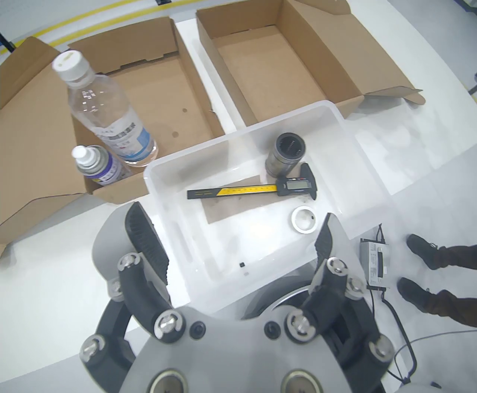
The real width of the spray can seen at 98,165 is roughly 4.2 cm.
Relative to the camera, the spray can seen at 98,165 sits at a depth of 22.0 cm.
